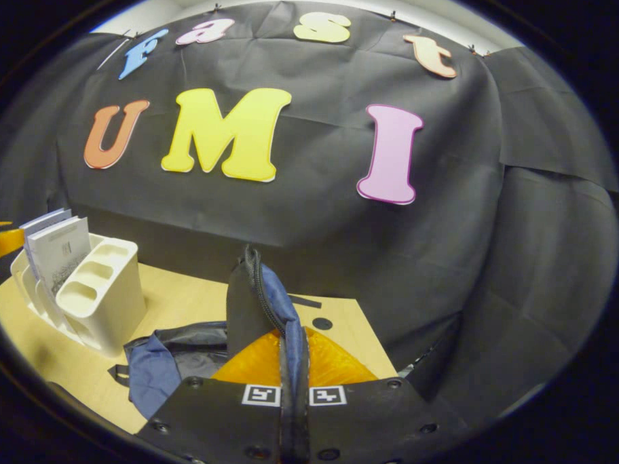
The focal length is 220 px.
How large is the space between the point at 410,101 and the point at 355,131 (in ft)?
0.704

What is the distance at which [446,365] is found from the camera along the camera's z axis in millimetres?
558

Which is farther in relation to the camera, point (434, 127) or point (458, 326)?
point (458, 326)

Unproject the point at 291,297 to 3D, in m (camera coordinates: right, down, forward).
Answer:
(-0.052, 0.223, 0.647)

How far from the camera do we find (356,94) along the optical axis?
497mm

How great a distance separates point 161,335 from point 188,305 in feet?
0.635

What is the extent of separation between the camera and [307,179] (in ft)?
1.806

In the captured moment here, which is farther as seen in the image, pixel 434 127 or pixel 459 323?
pixel 459 323

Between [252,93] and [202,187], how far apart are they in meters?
0.336

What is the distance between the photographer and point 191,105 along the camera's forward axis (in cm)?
50.0

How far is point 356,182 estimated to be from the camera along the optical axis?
1.772 ft

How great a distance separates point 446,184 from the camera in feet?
1.757

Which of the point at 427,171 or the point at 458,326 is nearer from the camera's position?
the point at 427,171

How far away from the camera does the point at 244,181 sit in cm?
55.8

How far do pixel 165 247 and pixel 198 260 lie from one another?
5.07 inches

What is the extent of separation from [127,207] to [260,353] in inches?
29.33

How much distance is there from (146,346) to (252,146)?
57.6 cm

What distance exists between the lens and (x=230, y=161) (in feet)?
1.788

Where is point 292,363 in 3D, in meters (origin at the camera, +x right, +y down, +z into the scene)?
(-0.007, 0.070, 0.088)

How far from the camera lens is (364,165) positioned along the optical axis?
1.727ft

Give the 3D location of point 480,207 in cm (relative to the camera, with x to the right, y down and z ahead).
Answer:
(53.9, -9.8, 54.4)
